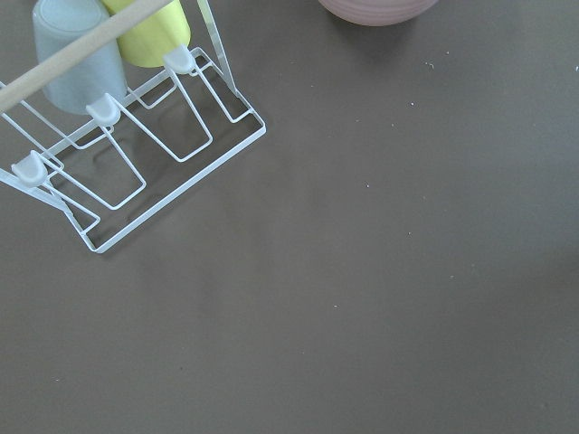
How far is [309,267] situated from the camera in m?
0.433

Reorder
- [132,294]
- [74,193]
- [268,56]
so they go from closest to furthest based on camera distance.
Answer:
[132,294], [74,193], [268,56]

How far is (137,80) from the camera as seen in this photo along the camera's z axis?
491 millimetres

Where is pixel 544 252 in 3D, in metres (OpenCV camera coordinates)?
(0.259, 0.034, 0.428)

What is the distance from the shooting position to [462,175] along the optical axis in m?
0.451

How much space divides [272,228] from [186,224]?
0.301 ft

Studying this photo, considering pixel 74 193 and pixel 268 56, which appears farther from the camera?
pixel 268 56

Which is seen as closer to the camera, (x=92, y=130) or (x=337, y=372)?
(x=337, y=372)

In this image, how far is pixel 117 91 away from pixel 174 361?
0.263 m

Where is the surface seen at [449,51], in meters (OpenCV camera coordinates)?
(0.185, -0.194, 0.487)

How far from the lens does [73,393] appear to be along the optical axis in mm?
411

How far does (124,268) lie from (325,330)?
0.217m

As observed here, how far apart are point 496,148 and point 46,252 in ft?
1.625

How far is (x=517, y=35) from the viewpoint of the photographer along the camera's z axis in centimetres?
49.0

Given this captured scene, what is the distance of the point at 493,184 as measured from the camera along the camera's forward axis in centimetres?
44.8

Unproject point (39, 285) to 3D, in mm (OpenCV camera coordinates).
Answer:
(-261, 69, 437)

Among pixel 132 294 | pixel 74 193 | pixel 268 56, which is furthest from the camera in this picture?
pixel 268 56

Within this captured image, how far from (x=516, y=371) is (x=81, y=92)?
1.553 ft

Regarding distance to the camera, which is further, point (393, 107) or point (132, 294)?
point (393, 107)

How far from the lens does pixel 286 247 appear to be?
43.8cm

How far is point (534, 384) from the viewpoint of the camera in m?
0.399

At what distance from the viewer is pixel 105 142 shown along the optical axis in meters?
0.473

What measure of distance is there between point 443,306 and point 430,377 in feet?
0.229
